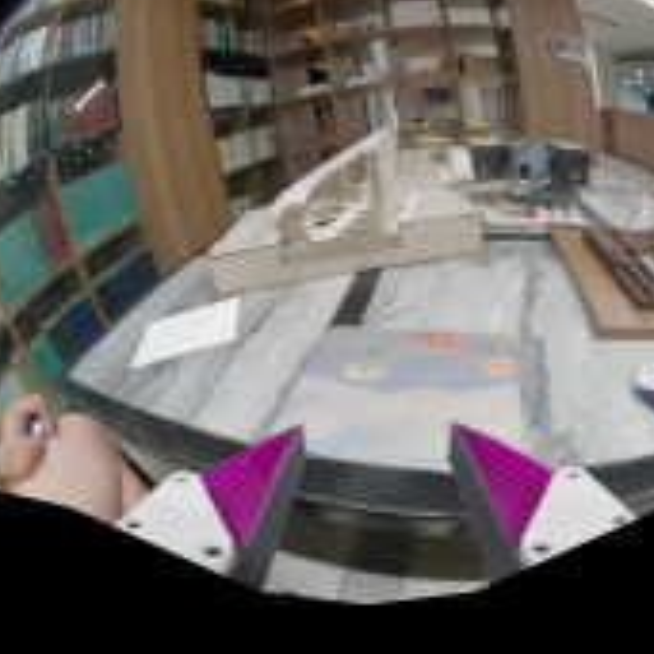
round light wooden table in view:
false
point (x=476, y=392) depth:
33.2 centimetres
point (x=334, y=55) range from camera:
234.0 centimetres
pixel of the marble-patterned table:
(x=361, y=315)
